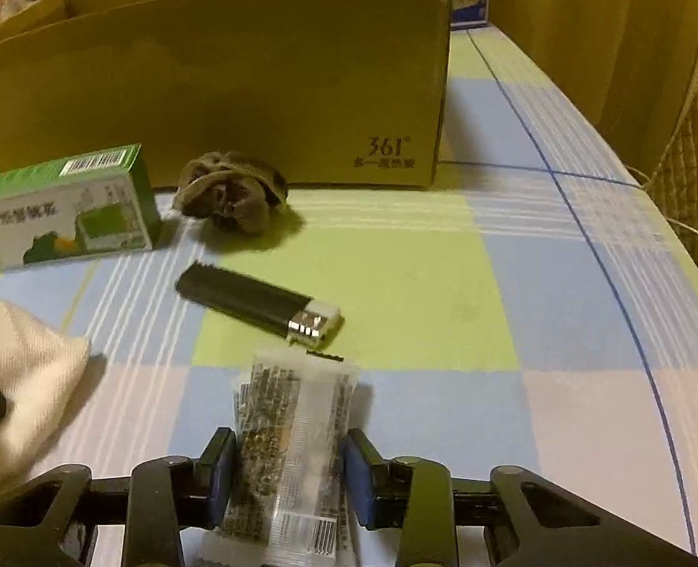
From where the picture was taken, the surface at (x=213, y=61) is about 0.227 meters away.
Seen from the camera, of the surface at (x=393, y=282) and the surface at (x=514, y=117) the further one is the surface at (x=514, y=117).
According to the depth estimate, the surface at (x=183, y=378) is 0.192 meters from the camera.
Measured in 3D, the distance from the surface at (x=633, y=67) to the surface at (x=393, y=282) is 0.793 meters.
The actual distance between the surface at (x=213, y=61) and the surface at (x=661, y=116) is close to 0.914 meters.
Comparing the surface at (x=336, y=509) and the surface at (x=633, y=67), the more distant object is the surface at (x=633, y=67).
